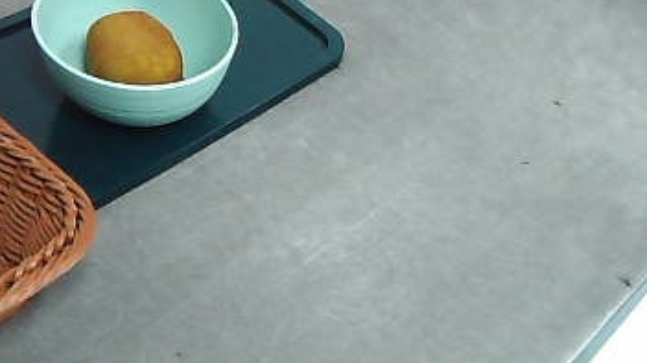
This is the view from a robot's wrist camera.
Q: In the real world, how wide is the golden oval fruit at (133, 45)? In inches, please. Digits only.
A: 2.2
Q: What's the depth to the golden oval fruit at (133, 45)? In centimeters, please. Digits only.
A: 50.0
